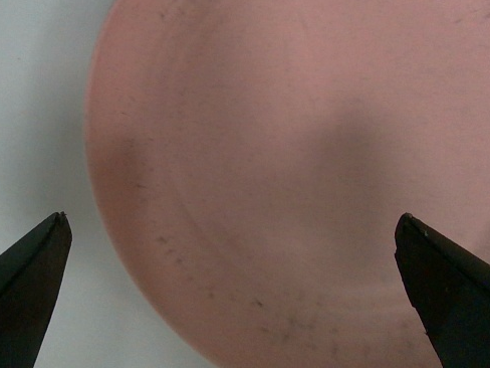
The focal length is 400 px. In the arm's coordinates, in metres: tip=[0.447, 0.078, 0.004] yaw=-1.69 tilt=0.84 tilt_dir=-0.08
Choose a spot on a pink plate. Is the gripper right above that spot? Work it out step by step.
Pink plate: at (300, 80)
Spot straight below the gripper: (210, 235)
Offset right in the picture: about 0.043 m
Offset up in the picture: about 0.073 m
Picture right, in the arm's axes = (cos(yaw), sin(yaw)) = (cos(-1.69), sin(-1.69)) = (-0.119, -0.993)
Picture up, in the arm's axes = (-sin(yaw), cos(yaw)) = (0.993, -0.119)
Move = offset right * picture right + offset up * picture up = 0.043 * (-0.119, -0.993) + 0.073 * (0.993, -0.119) = (0.067, -0.051) m
Target = tip + move = (0.447, 0.078) + (0.067, -0.051) = (0.514, 0.027) m
Length of the move = sqrt(0.067^2 + (-0.051)^2) = 0.084 m
Lined up (within 0.02 m)? 0.084 >= 0.02, so no
